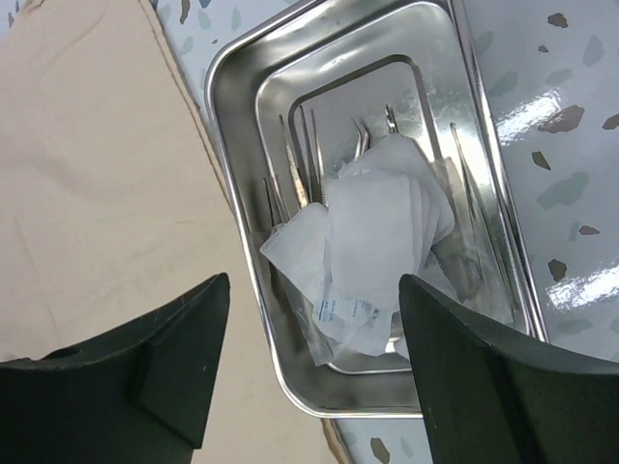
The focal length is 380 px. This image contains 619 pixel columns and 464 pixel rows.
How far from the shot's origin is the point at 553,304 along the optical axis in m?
0.21

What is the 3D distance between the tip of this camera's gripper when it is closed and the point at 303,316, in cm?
13.3

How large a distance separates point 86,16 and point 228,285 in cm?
34.2

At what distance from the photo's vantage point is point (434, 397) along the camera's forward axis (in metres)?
0.11

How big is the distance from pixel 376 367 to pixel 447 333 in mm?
179

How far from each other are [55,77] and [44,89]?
0.02m

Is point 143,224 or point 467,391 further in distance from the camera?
point 143,224

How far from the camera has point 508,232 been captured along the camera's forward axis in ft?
0.65

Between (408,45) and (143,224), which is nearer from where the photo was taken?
(408,45)

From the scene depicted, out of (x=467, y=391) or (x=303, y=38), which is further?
(x=303, y=38)

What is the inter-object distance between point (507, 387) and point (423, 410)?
0.197 feet

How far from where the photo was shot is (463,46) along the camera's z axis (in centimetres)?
18.5

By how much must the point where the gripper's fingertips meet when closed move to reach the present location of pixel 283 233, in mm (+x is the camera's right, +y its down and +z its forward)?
(-20, -21, 96)

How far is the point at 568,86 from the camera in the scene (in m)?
0.19

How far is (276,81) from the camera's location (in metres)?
0.27

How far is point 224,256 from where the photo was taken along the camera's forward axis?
30.6cm

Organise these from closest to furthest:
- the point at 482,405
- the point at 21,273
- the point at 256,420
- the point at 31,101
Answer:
the point at 482,405, the point at 256,420, the point at 31,101, the point at 21,273

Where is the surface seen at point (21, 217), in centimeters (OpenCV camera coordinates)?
(-34.2, -2.4, 43.5)

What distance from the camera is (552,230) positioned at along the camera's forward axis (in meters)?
0.20

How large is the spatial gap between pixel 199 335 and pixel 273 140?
19.1cm

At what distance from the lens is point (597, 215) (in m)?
0.20

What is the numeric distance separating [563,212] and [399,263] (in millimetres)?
91

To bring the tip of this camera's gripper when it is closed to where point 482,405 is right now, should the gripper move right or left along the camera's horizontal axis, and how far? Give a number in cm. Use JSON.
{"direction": "right", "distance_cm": 3.4}

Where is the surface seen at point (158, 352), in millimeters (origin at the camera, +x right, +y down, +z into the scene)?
(-35, 25, 83)

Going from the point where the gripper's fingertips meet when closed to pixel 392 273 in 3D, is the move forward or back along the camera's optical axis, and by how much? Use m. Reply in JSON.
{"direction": "forward", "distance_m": 0.059}

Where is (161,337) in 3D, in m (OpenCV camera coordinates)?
(-0.035, 0.023, 0.085)

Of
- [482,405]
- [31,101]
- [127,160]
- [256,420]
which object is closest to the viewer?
[482,405]
